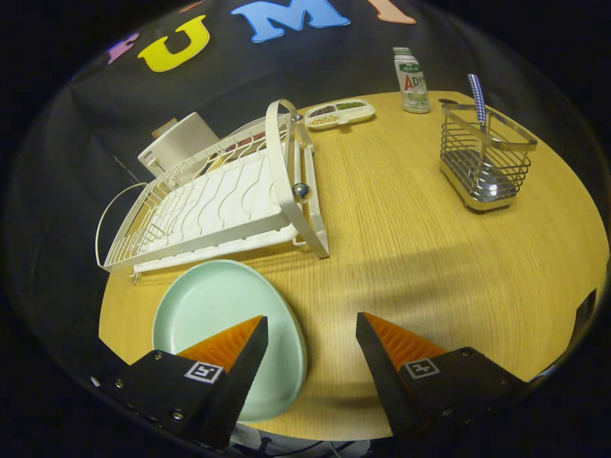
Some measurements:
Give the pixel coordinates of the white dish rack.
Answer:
column 217, row 203
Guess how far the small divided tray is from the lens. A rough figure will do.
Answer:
About 397 mm.
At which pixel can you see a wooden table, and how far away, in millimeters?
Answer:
column 440, row 267, 155 mm
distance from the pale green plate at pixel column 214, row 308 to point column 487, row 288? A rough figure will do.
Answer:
About 282 mm.
